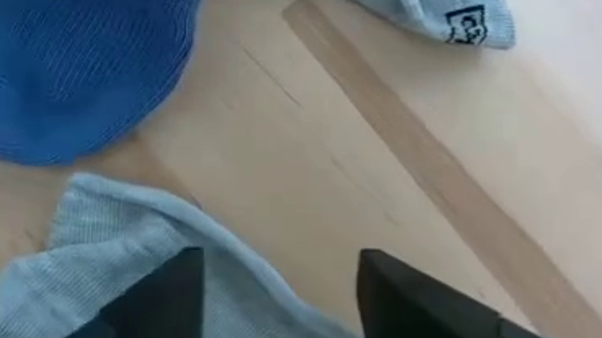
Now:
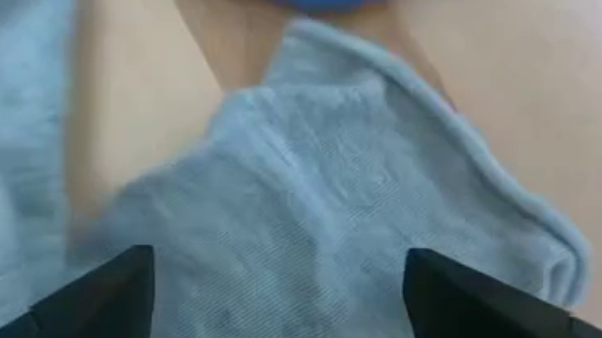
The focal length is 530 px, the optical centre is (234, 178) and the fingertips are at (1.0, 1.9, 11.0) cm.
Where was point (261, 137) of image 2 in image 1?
[44, 308]
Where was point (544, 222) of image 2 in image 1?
out of view
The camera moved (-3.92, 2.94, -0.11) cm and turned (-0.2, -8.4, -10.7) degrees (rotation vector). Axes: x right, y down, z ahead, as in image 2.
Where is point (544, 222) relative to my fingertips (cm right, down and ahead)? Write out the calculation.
In image 1: out of view, so can't triangulate
Depth ≈ 11.4 cm
Right of the camera = (x − centre x) × depth ÷ focal length = (544 − 234) × 11.4 ÷ 530 = 6.7 cm
Down from the camera = (y − centre y) × depth ÷ focal length = (222 − 178) × 11.4 ÷ 530 = 0.9 cm
From the fingertips = (right, down, depth) − fingertips = (6.7, 0.9, 11.4) − (1.0, 1.9, 11.0) = (5.7, -1.0, 0.4) cm
Between the fingers? no
